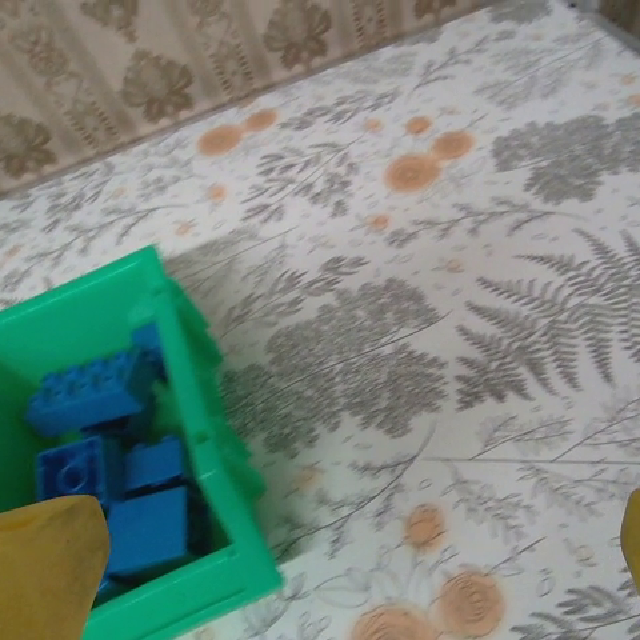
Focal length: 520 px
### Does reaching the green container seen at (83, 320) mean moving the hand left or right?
I'd say left.

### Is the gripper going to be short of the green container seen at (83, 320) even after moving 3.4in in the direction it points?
yes

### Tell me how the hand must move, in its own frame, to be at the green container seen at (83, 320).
It's 6.0in to the left, 1.9in down and 7.5in forward.

